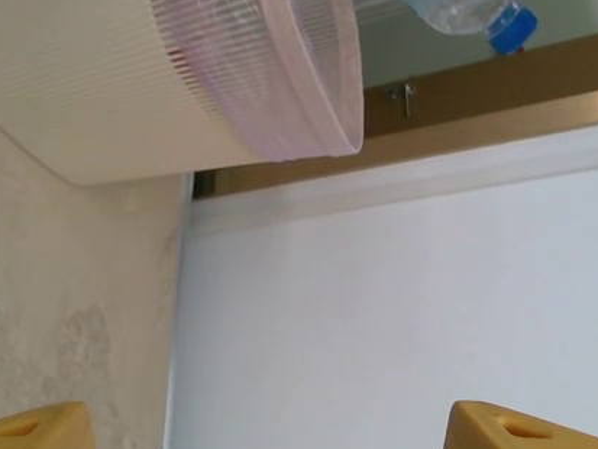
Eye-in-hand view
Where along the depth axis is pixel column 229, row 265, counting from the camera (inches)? 34.2 inches
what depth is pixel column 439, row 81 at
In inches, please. 90.8 inches
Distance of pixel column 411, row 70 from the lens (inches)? 100.6 inches
